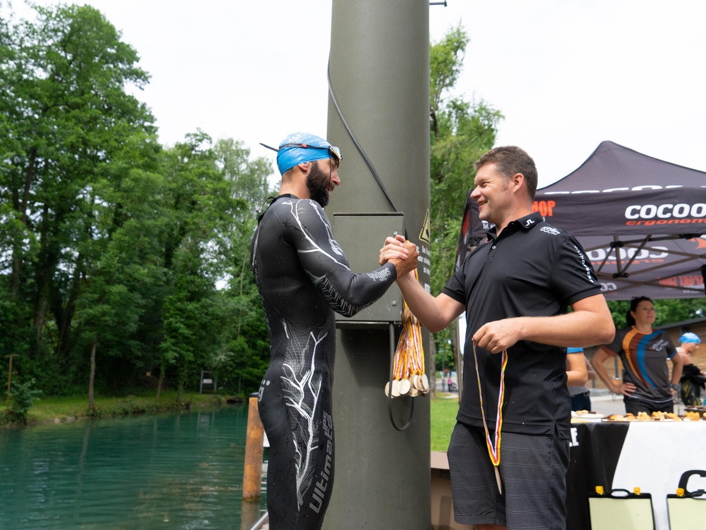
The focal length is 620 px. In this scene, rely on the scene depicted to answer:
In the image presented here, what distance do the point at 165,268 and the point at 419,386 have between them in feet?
132

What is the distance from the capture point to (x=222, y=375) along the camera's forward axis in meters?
48.1

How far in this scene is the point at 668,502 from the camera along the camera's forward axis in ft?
13.4

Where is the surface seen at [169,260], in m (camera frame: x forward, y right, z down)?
(43.15, -12.70, -0.34)

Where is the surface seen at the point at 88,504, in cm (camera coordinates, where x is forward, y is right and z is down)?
(1082, -458, 413)

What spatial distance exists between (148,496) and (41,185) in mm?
28902

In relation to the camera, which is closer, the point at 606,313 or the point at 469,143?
the point at 606,313

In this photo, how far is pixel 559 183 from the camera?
19.6ft

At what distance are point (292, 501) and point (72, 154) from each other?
1477 inches

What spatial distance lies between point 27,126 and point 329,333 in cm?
3588

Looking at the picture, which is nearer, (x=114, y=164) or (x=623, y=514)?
(x=623, y=514)

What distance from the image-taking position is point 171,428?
994 inches

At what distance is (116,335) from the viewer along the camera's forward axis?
36.2 meters

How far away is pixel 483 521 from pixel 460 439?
325 millimetres

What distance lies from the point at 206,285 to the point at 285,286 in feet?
138

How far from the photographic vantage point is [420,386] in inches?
135

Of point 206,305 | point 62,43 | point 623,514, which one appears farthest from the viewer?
point 206,305

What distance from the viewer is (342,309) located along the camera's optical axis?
7.91 ft

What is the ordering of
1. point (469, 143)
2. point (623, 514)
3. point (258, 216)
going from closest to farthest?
point (258, 216)
point (623, 514)
point (469, 143)

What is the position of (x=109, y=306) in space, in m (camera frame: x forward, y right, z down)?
(32.90, -12.82, 2.19)

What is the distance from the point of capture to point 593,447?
4321 mm

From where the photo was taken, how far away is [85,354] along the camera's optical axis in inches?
1434

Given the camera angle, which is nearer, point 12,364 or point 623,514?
point 623,514
